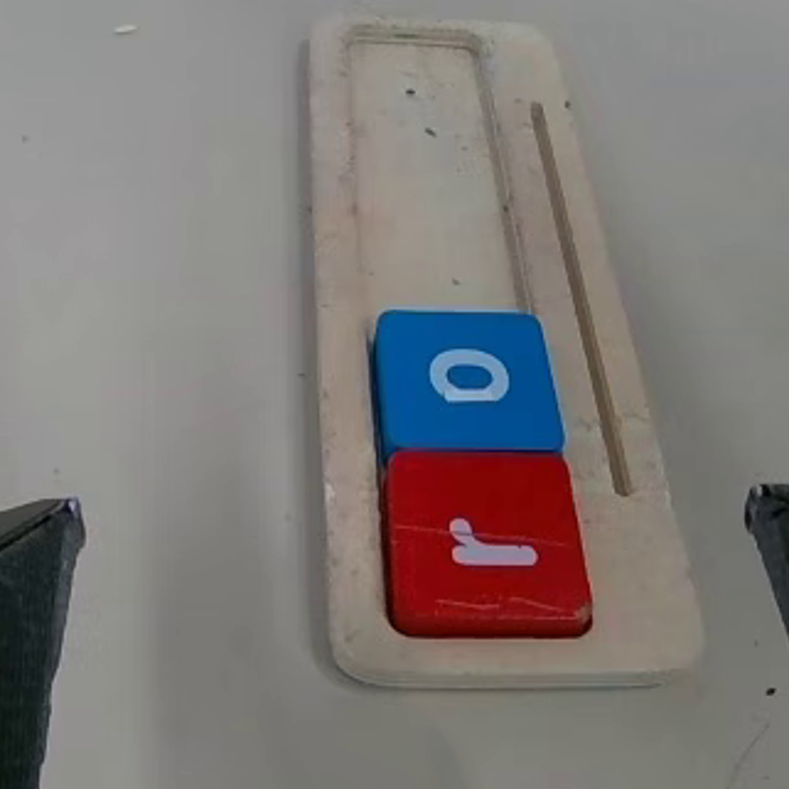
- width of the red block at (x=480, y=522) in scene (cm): 3.3
